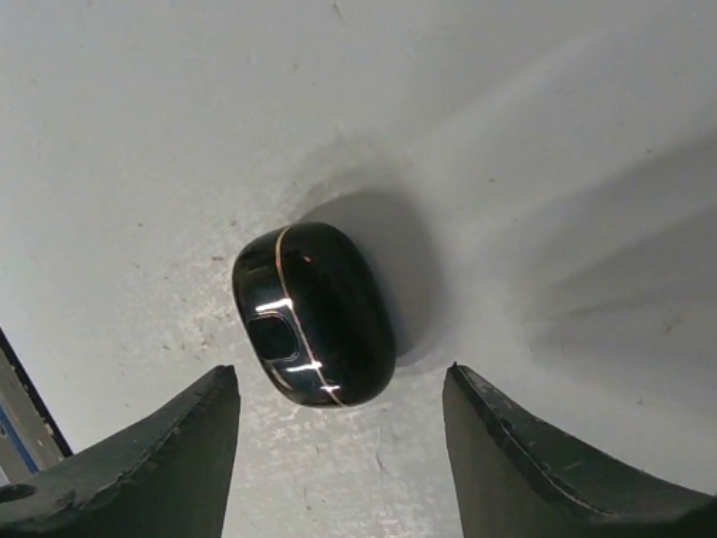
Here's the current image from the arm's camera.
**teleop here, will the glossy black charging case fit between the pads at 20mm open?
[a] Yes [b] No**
[b]

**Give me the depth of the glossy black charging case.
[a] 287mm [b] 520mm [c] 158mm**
[c]

